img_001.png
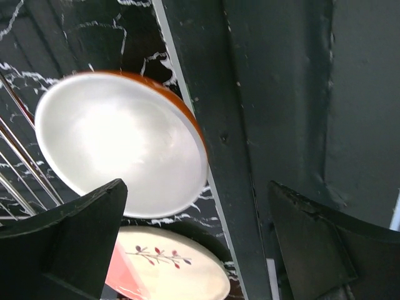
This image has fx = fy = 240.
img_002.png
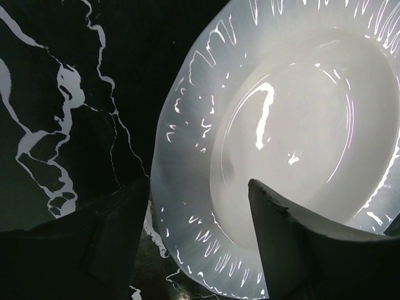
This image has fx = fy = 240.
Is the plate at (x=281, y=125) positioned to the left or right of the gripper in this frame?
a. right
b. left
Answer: a
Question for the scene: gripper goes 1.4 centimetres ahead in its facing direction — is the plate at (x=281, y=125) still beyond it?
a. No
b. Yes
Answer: b
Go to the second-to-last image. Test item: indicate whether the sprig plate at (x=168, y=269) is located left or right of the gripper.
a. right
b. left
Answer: b
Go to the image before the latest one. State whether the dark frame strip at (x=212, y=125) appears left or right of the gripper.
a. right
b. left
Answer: a
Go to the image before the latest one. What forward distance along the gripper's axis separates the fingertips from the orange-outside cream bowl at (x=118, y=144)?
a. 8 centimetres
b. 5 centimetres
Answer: b
